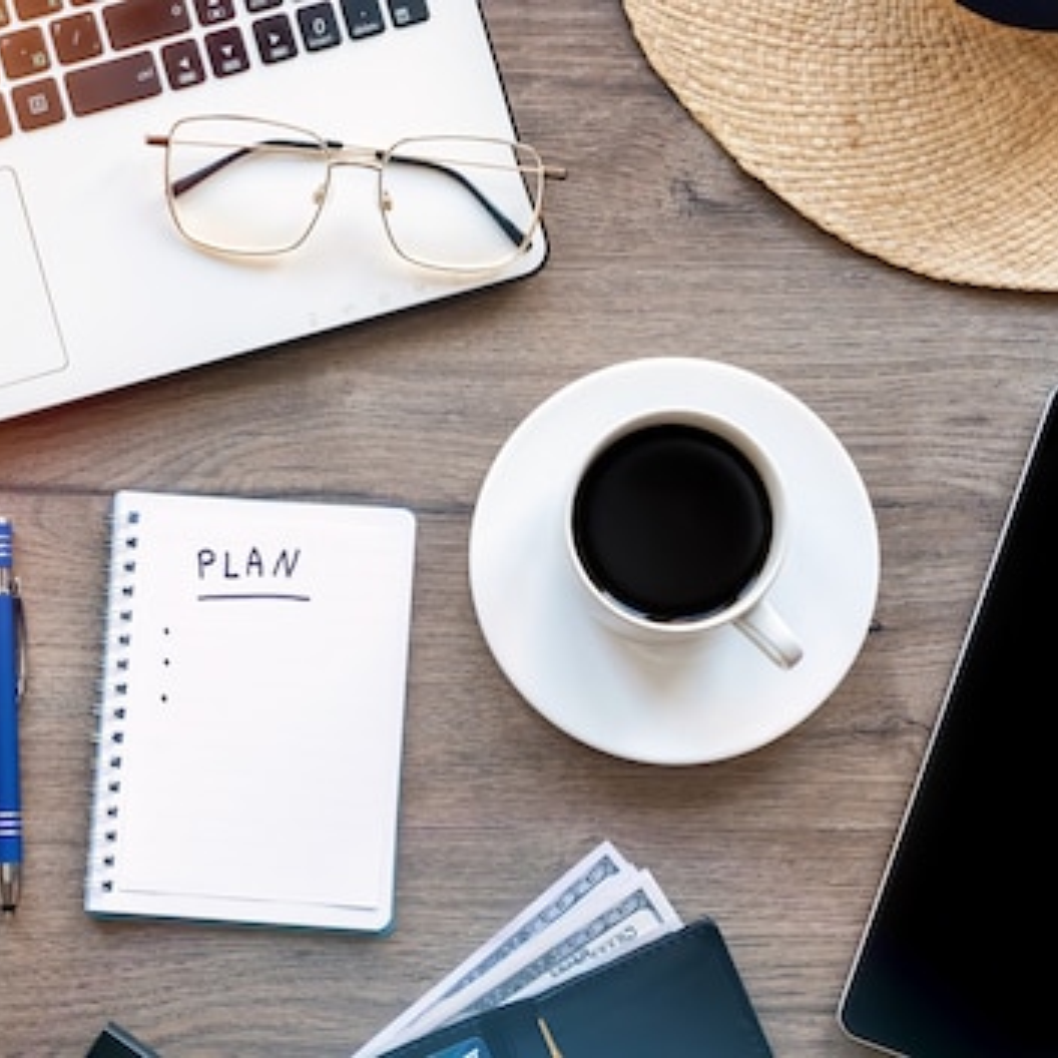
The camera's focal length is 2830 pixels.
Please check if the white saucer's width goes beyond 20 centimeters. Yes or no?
no
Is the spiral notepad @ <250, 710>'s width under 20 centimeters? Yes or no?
yes
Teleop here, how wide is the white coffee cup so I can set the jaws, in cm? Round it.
8 centimeters
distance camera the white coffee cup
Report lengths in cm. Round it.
95 centimeters
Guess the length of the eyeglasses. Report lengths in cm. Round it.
13 centimeters
